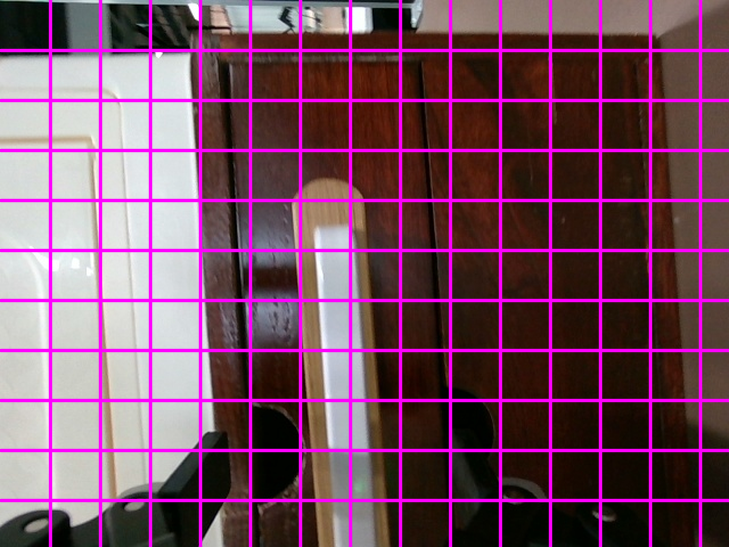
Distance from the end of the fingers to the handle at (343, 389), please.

0.8 in

